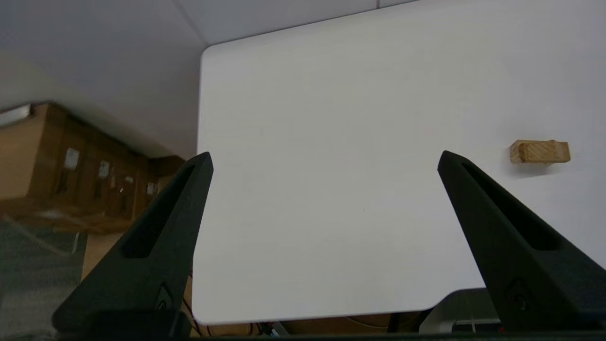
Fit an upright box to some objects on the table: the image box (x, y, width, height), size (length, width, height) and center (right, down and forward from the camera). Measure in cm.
1. wooden block: [510, 140, 61, 24]; [7.1, 3.6, 4.5]; [37.2, -2.3, 47.8] cm

